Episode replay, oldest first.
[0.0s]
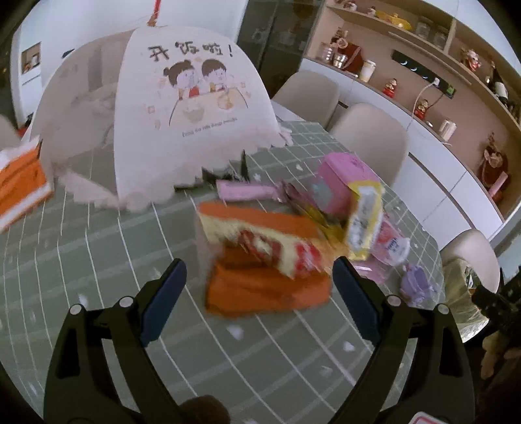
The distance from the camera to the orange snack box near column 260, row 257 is 6.3 in.
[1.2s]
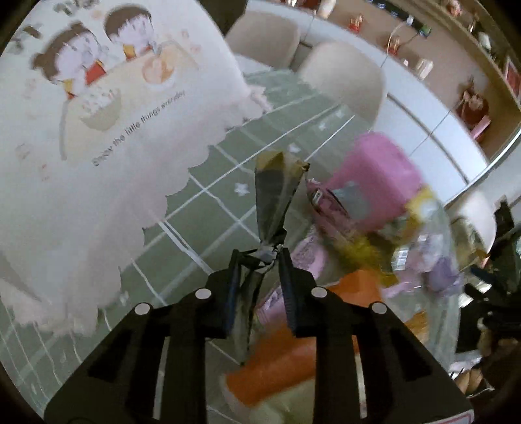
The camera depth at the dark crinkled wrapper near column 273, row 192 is 4.4 in.
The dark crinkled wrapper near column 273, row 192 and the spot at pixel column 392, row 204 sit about 4.3 in from each other.
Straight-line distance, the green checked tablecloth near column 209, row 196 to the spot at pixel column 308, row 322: 5.9 in.
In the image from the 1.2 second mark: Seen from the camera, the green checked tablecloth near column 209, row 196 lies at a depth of 7.4 in.
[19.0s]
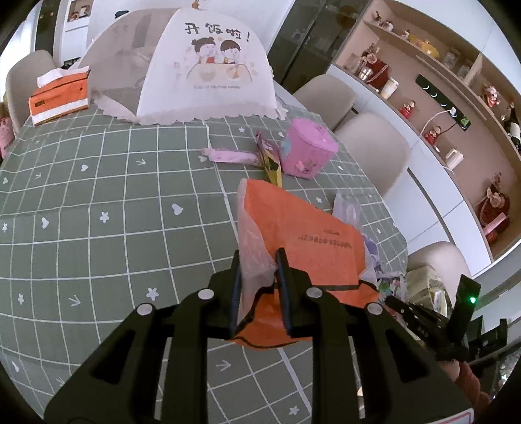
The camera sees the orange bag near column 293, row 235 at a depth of 5.1 in.
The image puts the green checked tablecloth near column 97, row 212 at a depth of 7.5 in.
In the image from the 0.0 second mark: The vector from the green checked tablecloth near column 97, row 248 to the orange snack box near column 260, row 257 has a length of 7.7 in.
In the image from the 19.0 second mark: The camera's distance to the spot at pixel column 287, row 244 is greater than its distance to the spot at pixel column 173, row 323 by 2.4 in.
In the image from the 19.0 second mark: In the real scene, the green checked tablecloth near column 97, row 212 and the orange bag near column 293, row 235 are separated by 9.2 in, point to point.
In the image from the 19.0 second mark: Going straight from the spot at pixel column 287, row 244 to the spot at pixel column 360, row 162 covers 39.2 in.
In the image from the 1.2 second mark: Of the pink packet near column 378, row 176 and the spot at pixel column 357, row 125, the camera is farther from the spot at pixel column 357, row 125.
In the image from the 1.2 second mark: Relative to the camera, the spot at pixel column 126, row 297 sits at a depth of 4.6 in.
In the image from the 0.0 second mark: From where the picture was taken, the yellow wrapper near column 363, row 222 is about 9.3 in away.
